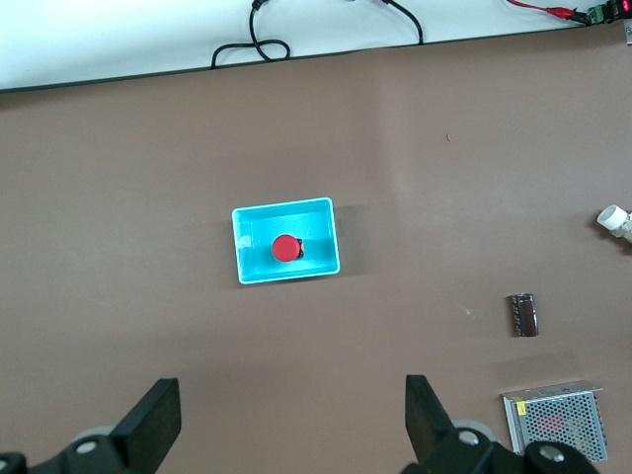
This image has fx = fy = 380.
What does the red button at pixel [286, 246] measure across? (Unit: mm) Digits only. 40
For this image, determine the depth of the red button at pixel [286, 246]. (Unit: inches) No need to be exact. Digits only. 21
